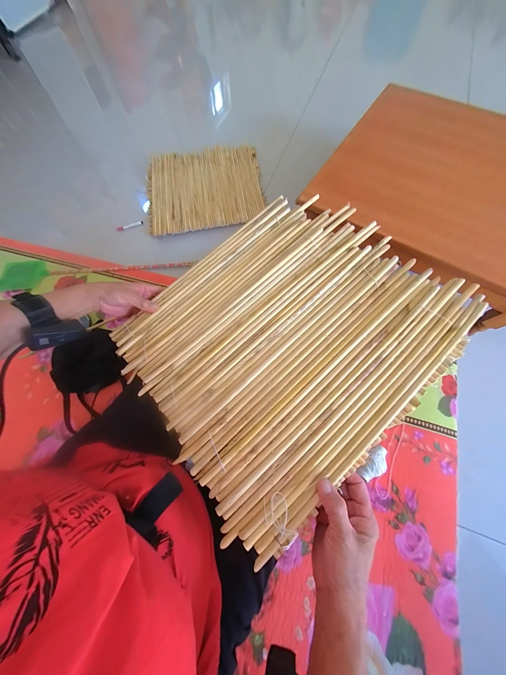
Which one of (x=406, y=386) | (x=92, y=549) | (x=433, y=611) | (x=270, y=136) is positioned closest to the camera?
(x=92, y=549)

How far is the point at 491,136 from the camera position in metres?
0.720

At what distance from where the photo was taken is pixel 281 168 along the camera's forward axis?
1.137 meters

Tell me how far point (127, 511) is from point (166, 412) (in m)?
0.129

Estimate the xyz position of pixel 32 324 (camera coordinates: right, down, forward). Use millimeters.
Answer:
(-340, -20, 345)

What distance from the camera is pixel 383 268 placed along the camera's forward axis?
1.326ft

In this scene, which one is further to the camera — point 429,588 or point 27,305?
point 429,588

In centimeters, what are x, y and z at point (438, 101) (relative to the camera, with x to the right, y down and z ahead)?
(64.9, -82.1, 78.1)

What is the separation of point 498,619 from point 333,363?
3.881 ft

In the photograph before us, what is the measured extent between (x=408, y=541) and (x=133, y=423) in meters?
0.748

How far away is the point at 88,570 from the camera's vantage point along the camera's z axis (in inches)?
7.37

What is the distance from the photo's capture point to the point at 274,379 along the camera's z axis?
35.4 centimetres

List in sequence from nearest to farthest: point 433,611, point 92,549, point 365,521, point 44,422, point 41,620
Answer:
point 41,620 → point 92,549 → point 365,521 → point 433,611 → point 44,422

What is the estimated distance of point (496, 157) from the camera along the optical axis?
2.267ft

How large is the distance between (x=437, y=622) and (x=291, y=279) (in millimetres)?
881

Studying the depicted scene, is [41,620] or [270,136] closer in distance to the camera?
[41,620]

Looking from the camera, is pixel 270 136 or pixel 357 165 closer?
pixel 357 165

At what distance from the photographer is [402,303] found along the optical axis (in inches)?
14.55

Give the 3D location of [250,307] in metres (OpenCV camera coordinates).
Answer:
(-0.005, -0.055, 0.415)

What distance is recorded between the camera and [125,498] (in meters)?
0.305

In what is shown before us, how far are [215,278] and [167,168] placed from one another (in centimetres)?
97.5

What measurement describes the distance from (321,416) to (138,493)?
271 mm

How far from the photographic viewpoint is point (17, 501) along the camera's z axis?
0.197m
